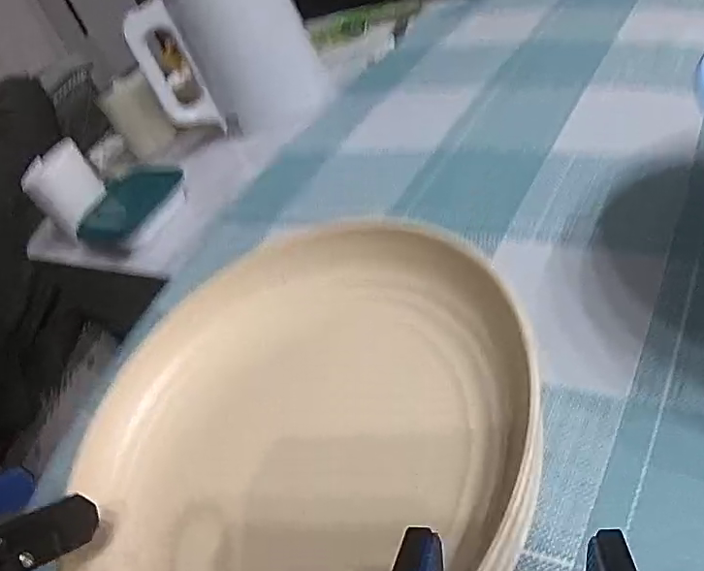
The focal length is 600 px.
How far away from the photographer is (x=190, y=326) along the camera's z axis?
265 millimetres

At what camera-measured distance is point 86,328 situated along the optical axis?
1.337 meters

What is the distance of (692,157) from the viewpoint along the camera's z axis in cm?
25.7

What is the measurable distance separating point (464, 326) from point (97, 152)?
981 mm

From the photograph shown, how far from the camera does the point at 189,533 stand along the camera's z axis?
0.207m

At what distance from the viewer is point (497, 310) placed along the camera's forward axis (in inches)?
7.08

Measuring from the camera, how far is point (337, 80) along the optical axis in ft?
2.381

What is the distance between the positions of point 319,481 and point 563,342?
10.2cm

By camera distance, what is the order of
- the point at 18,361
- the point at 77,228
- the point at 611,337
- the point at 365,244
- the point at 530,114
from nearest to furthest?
the point at 611,337 < the point at 365,244 < the point at 530,114 < the point at 77,228 < the point at 18,361

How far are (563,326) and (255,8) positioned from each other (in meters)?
0.557

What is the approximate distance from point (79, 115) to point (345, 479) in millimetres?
1491

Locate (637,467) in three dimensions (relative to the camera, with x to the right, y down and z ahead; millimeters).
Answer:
(89, 56, 165)

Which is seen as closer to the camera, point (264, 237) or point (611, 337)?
point (611, 337)

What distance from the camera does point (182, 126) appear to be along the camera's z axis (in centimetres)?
86.6

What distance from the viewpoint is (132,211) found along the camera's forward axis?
2.047 ft

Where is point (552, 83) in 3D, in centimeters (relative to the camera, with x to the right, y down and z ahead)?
(12.0, -13.4, 35.6)

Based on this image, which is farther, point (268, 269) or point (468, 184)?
point (468, 184)

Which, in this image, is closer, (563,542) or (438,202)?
(563,542)

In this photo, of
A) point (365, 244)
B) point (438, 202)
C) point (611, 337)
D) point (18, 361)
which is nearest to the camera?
point (611, 337)

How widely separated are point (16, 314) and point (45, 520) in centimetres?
123.5

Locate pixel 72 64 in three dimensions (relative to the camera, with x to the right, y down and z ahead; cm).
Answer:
(-78.5, -61.6, 142.0)

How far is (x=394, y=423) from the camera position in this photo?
196 mm
